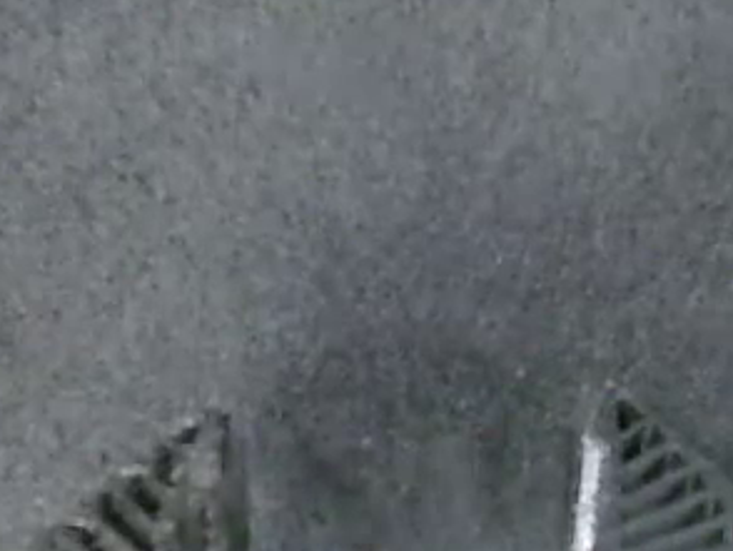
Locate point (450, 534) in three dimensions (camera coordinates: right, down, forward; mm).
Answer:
(10, 31, 134)

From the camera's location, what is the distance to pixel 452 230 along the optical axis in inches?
5.10

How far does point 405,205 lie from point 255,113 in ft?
0.065

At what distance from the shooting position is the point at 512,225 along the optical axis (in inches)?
5.10

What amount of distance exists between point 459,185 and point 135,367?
4.3 centimetres

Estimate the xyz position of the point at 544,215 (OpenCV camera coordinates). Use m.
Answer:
(0.020, -0.007, 0.130)

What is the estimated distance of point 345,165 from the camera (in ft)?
0.422

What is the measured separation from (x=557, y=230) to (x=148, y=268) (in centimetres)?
4.7

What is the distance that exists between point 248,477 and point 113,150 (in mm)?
41

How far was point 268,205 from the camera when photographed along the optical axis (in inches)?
5.07

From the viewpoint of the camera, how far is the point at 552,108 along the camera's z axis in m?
0.128

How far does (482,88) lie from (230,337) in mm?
40

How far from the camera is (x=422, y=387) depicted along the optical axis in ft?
0.432

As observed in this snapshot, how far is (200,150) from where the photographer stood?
0.128 metres

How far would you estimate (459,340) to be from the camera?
5.16 inches

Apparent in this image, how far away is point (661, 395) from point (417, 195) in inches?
1.44

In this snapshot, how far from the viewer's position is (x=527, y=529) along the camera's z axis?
13.4 centimetres

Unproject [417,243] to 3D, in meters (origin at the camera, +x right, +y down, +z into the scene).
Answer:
(0.006, -0.004, 0.130)
